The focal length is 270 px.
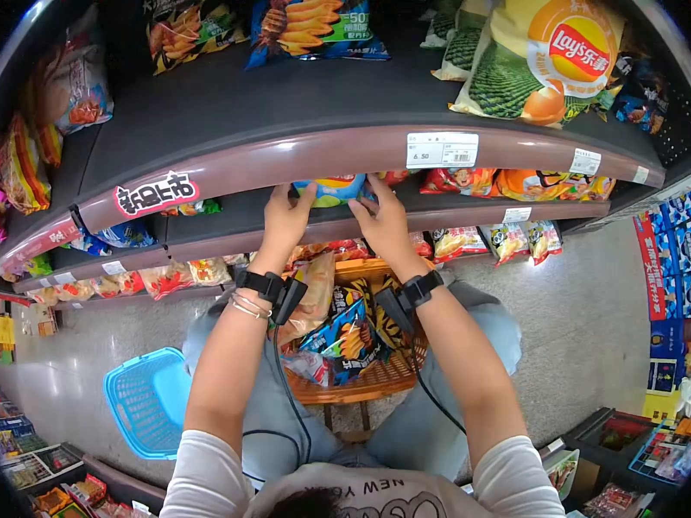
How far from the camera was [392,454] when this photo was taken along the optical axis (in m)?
0.38

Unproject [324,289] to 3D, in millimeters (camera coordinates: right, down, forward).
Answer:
(-38, 56, 491)

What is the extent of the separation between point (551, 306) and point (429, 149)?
999mm

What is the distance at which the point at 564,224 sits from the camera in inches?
27.05

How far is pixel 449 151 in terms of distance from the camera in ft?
0.77

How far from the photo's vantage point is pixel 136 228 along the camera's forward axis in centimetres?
40.8

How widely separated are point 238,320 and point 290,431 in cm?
22.0

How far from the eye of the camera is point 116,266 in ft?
1.50

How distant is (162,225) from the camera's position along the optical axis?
45.3 cm

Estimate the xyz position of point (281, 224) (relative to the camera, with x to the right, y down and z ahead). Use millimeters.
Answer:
(-82, -45, 334)

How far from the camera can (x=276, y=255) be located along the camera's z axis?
330 mm

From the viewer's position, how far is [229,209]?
1.556 feet

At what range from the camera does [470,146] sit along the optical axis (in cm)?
23.2

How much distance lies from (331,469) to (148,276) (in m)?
0.69

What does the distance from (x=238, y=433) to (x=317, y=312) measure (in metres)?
0.26

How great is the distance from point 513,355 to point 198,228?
1.999ft

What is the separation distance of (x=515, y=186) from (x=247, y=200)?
506 mm

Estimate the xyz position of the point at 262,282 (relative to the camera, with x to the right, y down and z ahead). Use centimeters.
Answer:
(-10.3, 2.9, 31.9)
